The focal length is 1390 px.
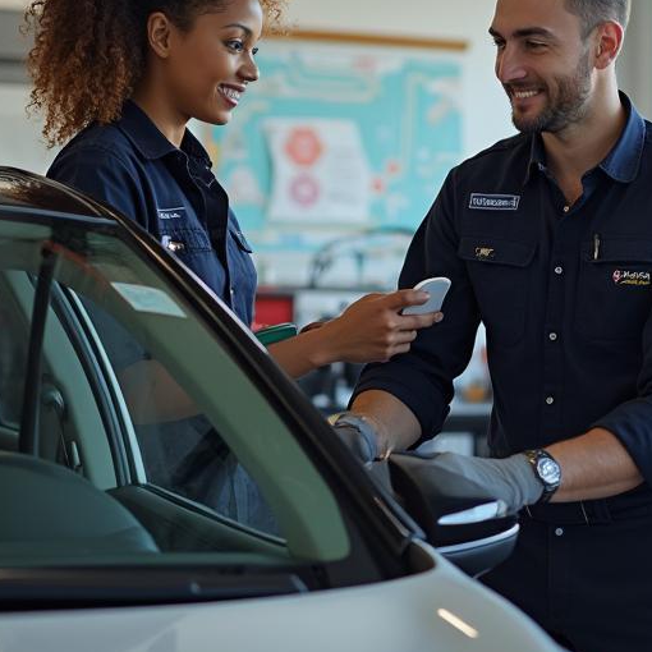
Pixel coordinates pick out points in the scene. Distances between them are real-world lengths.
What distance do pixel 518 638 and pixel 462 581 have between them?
8cm

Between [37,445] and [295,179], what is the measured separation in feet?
14.5

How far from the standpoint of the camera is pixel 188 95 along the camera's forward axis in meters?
2.08

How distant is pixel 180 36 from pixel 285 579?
119 cm

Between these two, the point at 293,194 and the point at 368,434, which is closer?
the point at 368,434

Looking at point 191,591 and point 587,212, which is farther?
point 587,212

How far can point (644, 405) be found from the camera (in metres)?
1.62

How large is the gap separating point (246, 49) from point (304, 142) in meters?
3.66

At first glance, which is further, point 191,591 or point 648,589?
point 648,589

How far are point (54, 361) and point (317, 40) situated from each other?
172 inches

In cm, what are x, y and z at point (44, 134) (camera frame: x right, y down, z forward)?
(-43, -29, 215)

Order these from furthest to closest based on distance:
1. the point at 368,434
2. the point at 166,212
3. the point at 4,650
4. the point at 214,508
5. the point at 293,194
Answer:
the point at 293,194, the point at 166,212, the point at 368,434, the point at 214,508, the point at 4,650

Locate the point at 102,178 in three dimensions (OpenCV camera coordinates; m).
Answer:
(-0.30, -0.20, 1.89)

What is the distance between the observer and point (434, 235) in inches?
78.5

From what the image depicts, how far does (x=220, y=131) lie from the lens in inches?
224

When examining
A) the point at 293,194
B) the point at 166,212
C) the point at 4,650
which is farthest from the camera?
the point at 293,194

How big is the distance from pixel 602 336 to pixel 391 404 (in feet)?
0.95

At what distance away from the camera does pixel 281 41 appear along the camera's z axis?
18.6 feet

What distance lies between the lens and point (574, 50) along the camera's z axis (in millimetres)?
1843

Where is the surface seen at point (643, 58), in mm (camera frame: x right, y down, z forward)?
(1398, -1180, 6047)

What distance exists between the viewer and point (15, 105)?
17.6 feet

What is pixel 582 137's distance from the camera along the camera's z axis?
187 centimetres

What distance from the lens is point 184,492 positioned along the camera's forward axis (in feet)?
4.43
